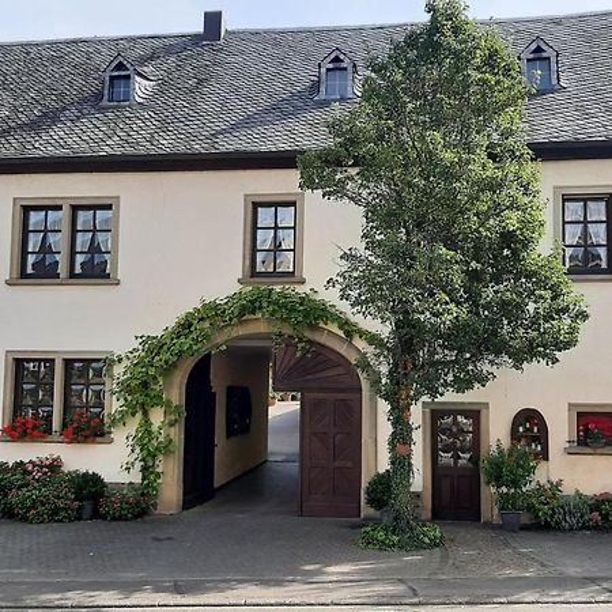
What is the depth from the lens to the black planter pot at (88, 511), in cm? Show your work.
Edges: (88, 500), (88, 520)
True size across the line of sight ≈ 36.3 cm
Apparent size = 520 − 500 = 20 px
Focal length ≈ 790 px
Distance = focal length × true size / apparent size = 790 × 36.3 / 20 = 1433.8 cm
